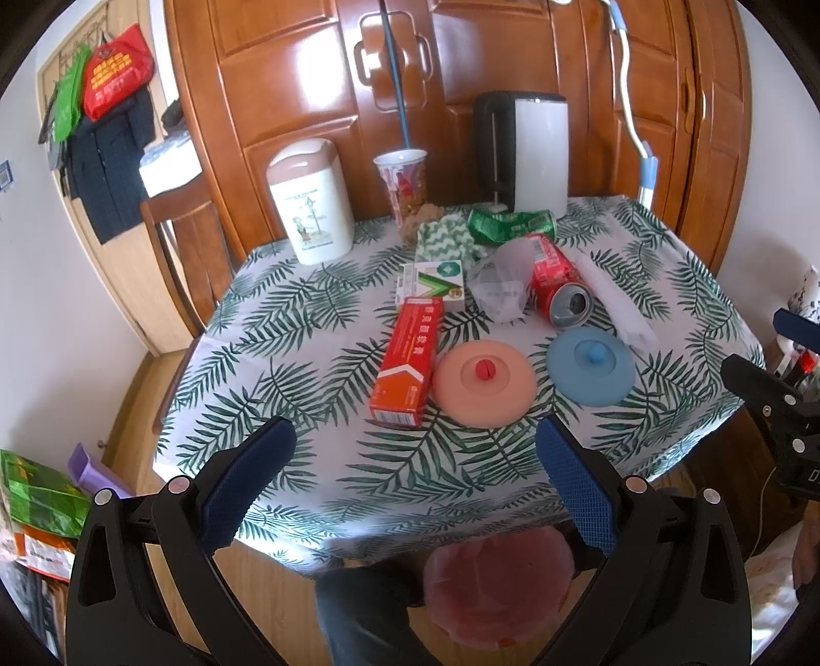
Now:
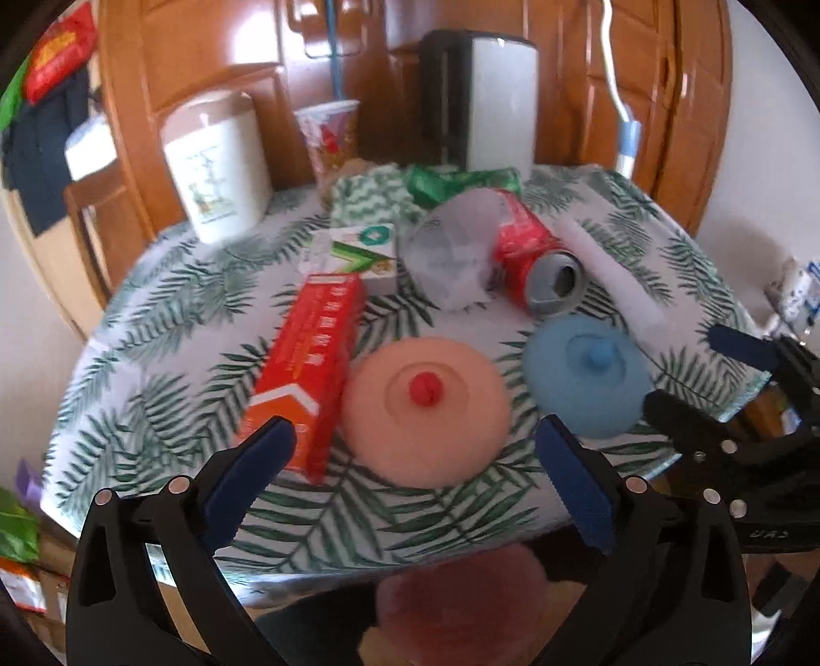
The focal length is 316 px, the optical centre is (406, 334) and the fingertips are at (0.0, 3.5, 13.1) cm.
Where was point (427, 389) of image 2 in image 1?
[486, 370]
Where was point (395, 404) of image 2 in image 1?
[466, 378]
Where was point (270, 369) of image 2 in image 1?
[389, 356]
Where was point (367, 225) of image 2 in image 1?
[442, 260]
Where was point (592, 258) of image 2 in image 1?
[597, 288]
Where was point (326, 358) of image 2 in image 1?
[425, 350]
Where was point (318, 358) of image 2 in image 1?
[420, 350]
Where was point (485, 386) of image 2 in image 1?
[521, 371]
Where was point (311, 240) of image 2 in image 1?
[401, 270]
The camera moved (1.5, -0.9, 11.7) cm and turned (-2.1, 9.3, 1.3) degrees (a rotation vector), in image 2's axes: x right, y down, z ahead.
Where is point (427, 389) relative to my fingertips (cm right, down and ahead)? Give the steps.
Match in image 1: (486, 370)
Lens distortion: small
Corrected for the turn = (486, 370) rotated by (2.1, -9.3, -1.3) degrees = (434, 356)
Parallax in y = 356 − 389 = -33 px
Pixels from centre = 356 − 334 = 22 px
Depth = (focal length × move down − pixels from centre × move ahead) ÷ parallax = (316 × (-0.9) − 22 × 11.7) ÷ (-33) = (-284.4 − 257.4) ÷ (-33) = -541.8 ÷ (-33) = 16.4 cm
Right of the camera = (x − centre x) × depth ÷ focal length = (427 − 406) × 16.4 ÷ 316 = 1.1 cm
Down from the camera = (y − centre y) × depth ÷ focal length = (389 − 334) × 16.4 ÷ 316 = 2.9 cm
From the fingertips = (right, down, depth) − fingertips = (1.1, 2.9, 16.4) − (0.0, 3.5, 13.1) = (1.1, -0.6, 3.3) cm
Between the fingers? no
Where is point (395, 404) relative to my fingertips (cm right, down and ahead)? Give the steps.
Match in image 1: (466, 378)
Lens distortion: small
Corrected for the turn = (466, 378) rotated by (2.1, -9.3, -1.3) degrees = (415, 365)
Parallax in y = 365 − 404 = -39 px
Pixels from centre = 365 − 334 = 31 px
Depth = (focal length × move down − pixels from centre × move ahead) ÷ parallax = (316 × (-0.9) − 31 × 11.7) ÷ (-39) = (-284.4 − 362.7) ÷ (-39) = -647.1 ÷ (-39) = 16.6 cm
Right of the camera = (x − centre x) × depth ÷ focal length = (395 − 406) × 16.6 ÷ 316 = -0.6 cm
Down from the camera = (y − centre y) × depth ÷ focal length = (404 − 334) × 16.6 ÷ 316 = 3.7 cm
From the fingertips = (right, down, depth) − fingertips = (-0.6, 3.7, 16.6) − (0.0, 3.5, 13.1) = (-0.6, 0.2, 3.5) cm
Between the fingers? no
